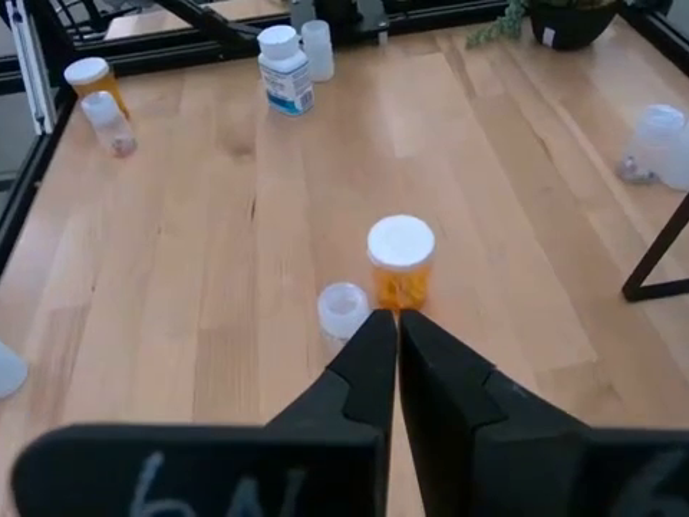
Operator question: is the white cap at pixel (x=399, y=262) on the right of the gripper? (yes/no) Yes.
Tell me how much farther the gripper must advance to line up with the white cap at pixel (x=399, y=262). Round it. 0.19 m.
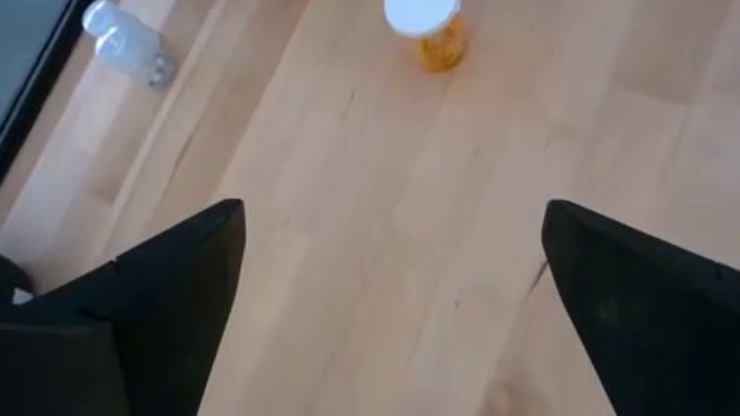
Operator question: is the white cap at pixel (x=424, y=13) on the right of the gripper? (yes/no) Yes.
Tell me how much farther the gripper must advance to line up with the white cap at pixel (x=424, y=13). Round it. 0.21 m.
